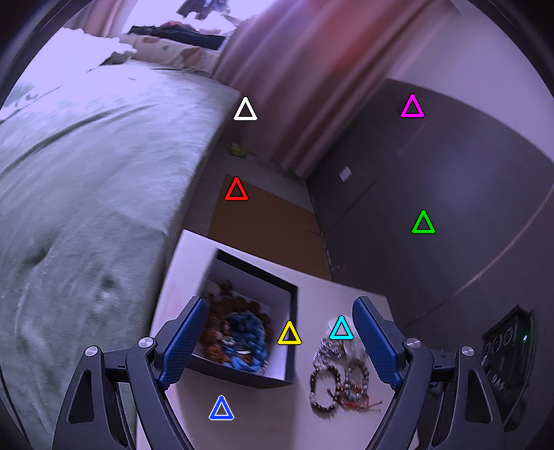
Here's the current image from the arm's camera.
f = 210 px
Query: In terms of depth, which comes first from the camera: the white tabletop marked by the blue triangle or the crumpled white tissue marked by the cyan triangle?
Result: white tabletop
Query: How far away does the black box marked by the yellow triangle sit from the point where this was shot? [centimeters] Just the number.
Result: 21.6
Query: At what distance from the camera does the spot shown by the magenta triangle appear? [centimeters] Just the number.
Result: 91.2
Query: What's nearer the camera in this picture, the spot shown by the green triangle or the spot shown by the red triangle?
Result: spot shown by the green triangle
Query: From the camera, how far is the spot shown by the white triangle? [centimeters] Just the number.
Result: 131.4
